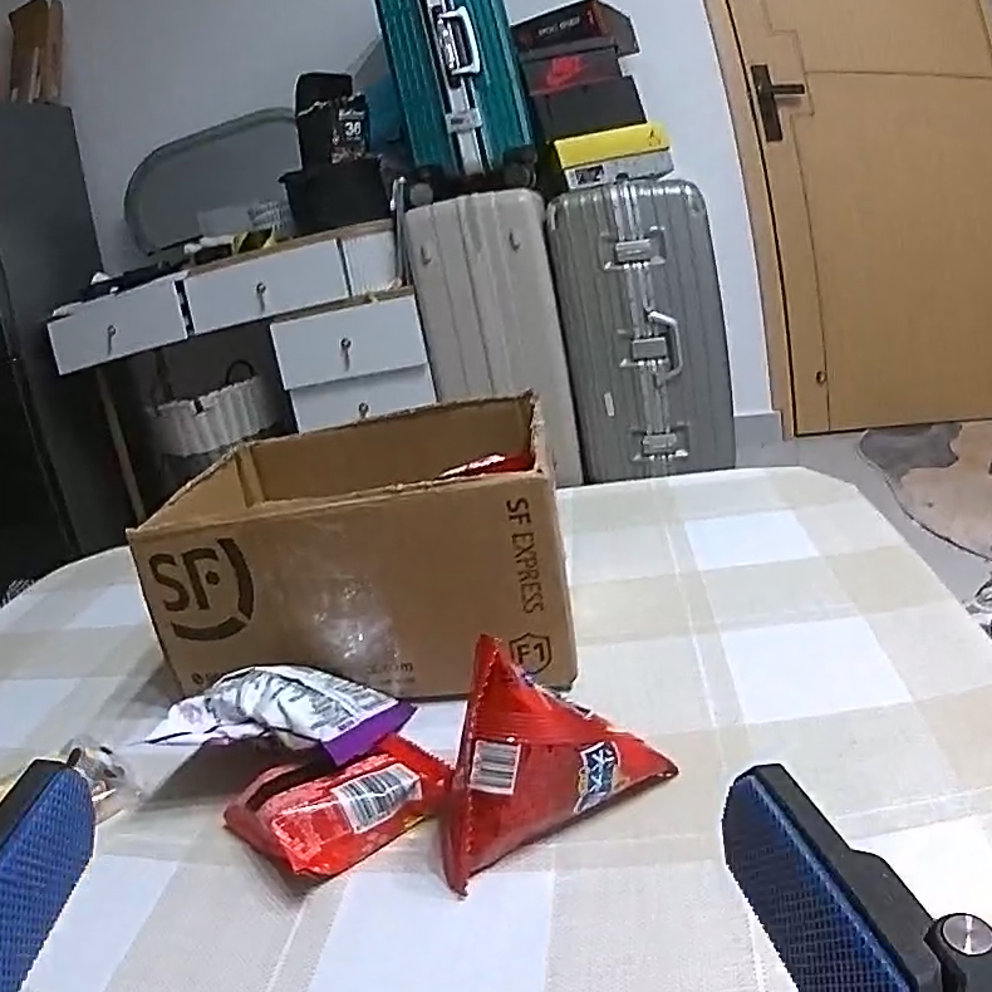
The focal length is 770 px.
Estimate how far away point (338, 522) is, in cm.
35.5
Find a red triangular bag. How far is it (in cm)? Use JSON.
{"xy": [538, 775], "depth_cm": 26.1}
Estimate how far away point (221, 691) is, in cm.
33.0
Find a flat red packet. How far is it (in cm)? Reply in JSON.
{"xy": [337, 806], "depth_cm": 28.4}
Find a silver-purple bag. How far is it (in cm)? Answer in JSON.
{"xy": [293, 706], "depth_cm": 31.2}
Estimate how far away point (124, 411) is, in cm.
219.7
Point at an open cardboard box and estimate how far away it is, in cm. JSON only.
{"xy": [362, 574], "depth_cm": 36.3}
